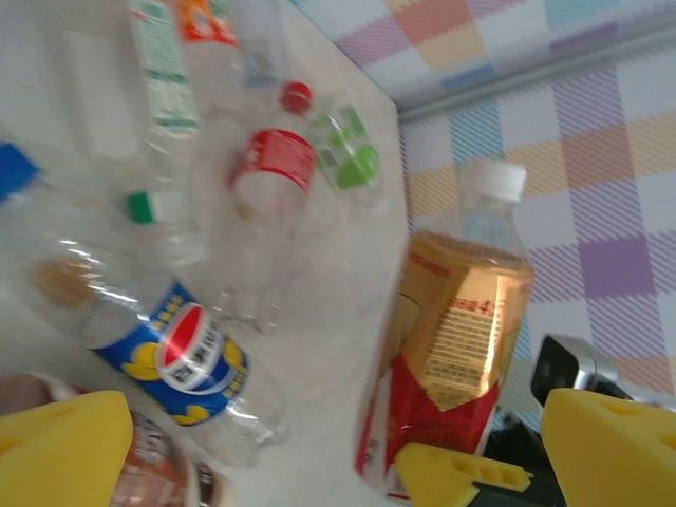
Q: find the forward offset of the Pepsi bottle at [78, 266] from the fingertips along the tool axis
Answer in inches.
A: 4.7
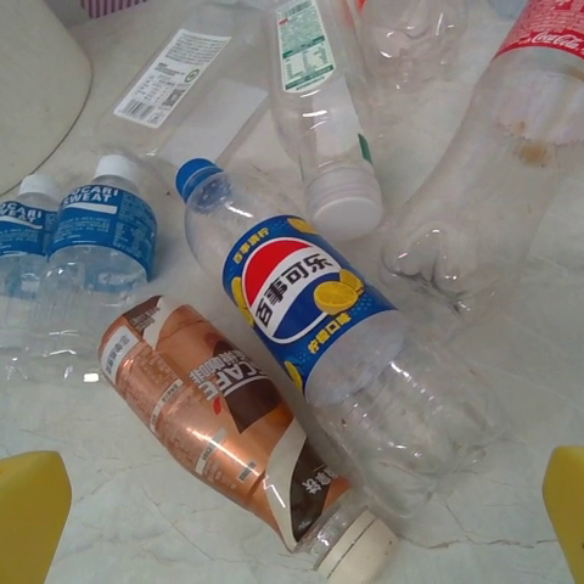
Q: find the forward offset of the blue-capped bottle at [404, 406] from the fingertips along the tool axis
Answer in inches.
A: 2.7
